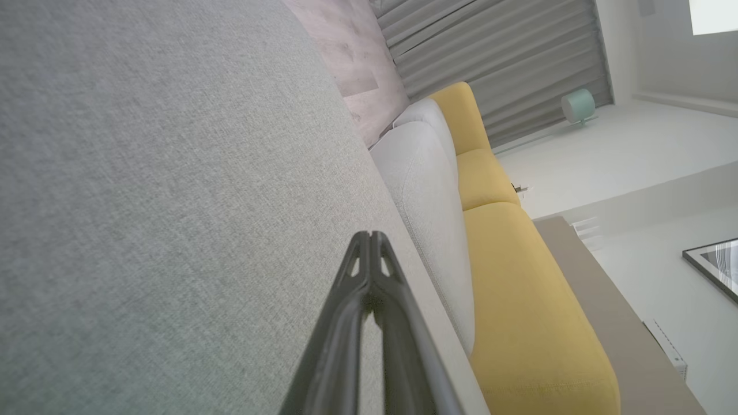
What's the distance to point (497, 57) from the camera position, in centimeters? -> about 298.4 cm
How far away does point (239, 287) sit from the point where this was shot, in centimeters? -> about 13.8 cm
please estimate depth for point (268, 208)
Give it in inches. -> about 6.7 in
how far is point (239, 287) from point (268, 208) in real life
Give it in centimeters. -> about 5.2 cm
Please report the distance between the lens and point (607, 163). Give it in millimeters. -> about 1982 mm
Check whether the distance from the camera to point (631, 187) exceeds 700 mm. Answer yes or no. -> yes
